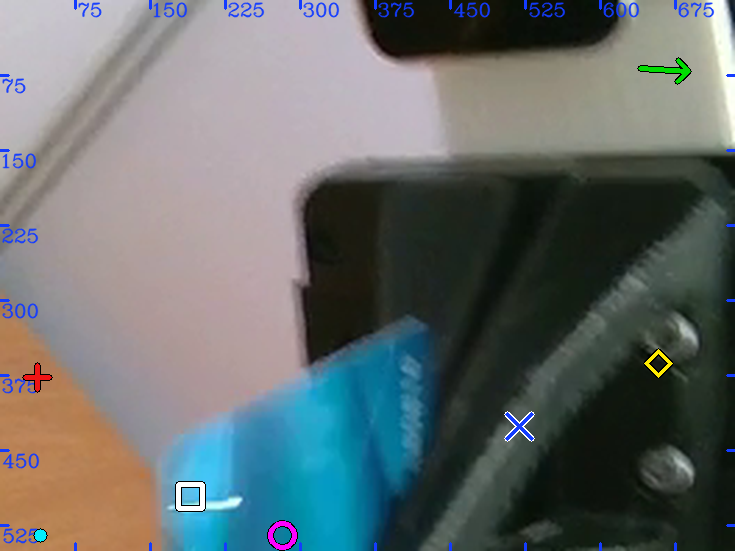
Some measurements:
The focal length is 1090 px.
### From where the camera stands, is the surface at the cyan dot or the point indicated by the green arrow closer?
The point indicated by the green arrow

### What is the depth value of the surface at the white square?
Roughly 8.6 cm

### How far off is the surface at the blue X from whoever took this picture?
Roughly 13.0 cm

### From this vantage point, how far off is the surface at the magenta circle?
Roughly 9.6 cm

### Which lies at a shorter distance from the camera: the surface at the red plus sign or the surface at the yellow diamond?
The surface at the yellow diamond

